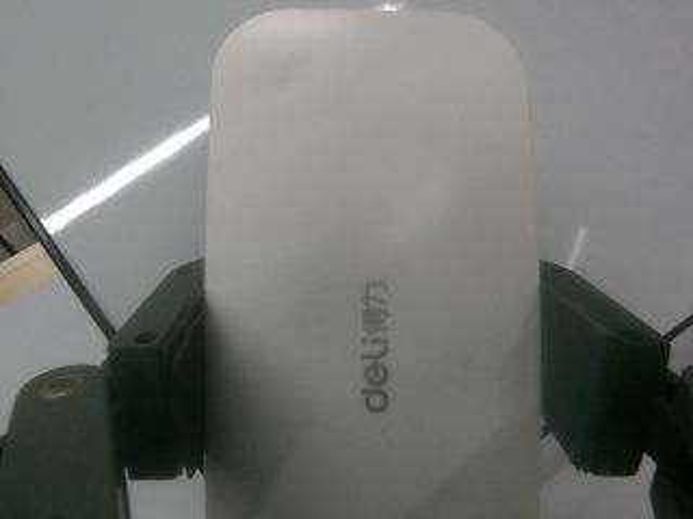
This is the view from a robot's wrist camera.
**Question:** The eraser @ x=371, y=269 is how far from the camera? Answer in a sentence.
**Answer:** Seen from the camera, the eraser @ x=371, y=269 lies at a depth of 8.7 centimeters.

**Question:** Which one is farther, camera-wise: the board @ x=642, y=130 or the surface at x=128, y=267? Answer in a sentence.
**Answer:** Given the board @ x=642, y=130 and the surface at x=128, y=267, the farther one from the lens is the board @ x=642, y=130.

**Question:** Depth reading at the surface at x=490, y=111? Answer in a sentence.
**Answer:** The camera's distance to the surface at x=490, y=111 comes out to 9.1 centimeters.

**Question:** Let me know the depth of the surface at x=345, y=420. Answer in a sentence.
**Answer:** The surface at x=345, y=420 lies at roughly 8.4 centimeters from the camera.

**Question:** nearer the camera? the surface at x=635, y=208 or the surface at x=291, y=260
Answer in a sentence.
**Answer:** Of the two, the surface at x=635, y=208 and the surface at x=291, y=260, the one nearest the camera is the surface at x=291, y=260.

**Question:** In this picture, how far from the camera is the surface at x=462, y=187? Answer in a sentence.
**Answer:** The photo places the surface at x=462, y=187 at a depth of 9.0 centimeters.

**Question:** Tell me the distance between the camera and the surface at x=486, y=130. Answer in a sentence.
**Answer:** The camera is separated from the surface at x=486, y=130 by 9.1 centimeters.

